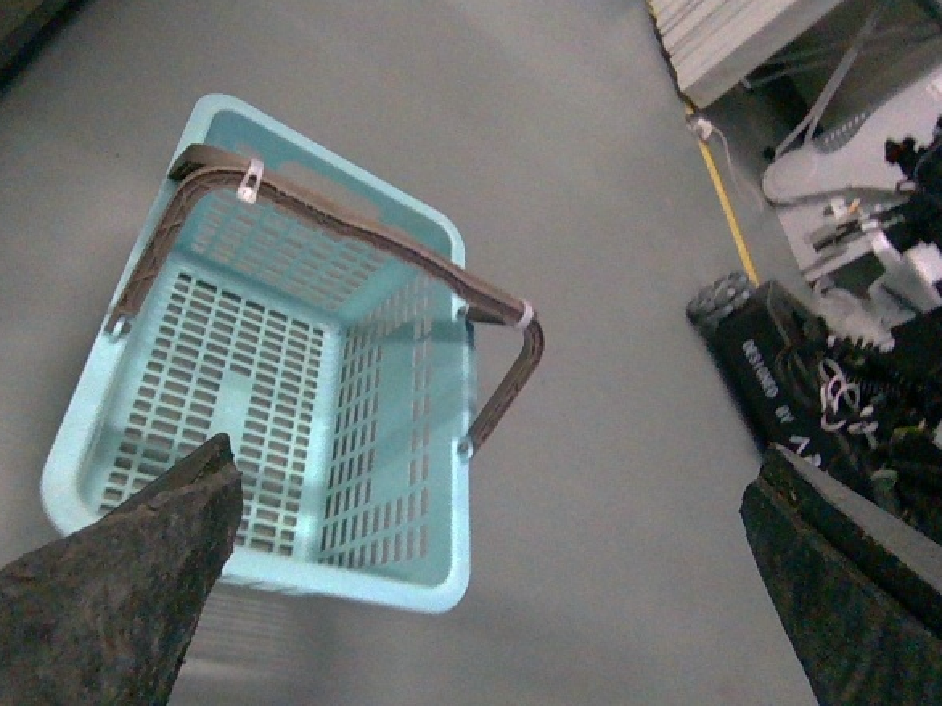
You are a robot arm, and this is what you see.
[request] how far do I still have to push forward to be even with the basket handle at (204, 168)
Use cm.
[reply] 27.9
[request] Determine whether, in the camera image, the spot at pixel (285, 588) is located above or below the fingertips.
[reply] below
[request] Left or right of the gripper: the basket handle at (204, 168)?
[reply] left
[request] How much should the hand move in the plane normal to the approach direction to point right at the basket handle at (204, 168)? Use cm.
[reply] left: 14.3 and down: 3.5
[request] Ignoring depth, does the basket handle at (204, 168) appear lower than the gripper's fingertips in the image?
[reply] no
